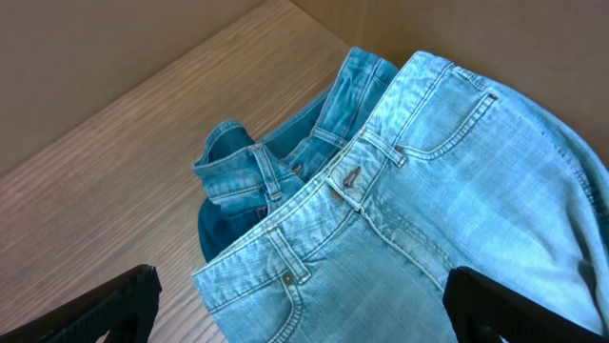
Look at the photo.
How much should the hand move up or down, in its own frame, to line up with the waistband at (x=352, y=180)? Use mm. You'd move 51 mm down.
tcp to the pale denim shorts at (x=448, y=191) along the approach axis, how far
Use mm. 181 mm more.
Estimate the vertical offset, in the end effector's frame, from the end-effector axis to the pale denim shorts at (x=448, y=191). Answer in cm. Go 6.5 cm down.
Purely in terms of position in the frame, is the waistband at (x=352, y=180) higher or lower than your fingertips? In the frame, the waistband at (x=352, y=180) appears higher than the fingertips.
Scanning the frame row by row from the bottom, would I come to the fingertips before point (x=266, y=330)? No.
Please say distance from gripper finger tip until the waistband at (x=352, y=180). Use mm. Distance is 187 mm.
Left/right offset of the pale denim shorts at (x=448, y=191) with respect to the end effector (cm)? About 13.5 cm to the right.
